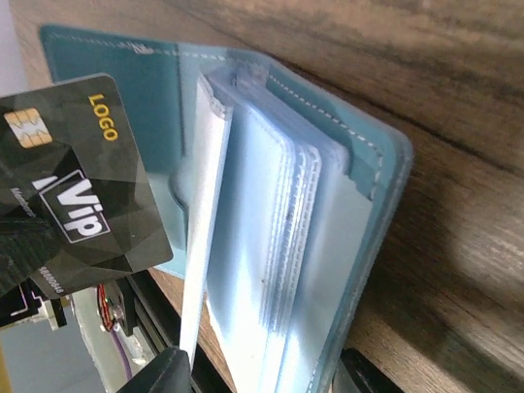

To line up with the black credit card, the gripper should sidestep left.
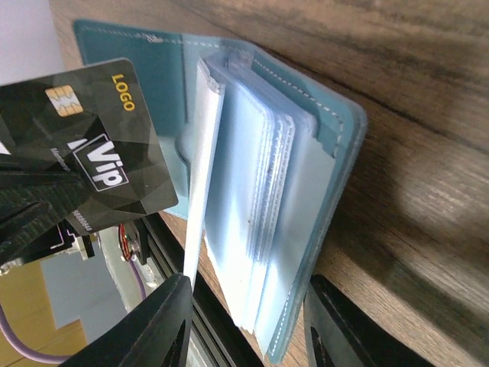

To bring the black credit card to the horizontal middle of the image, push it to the right.
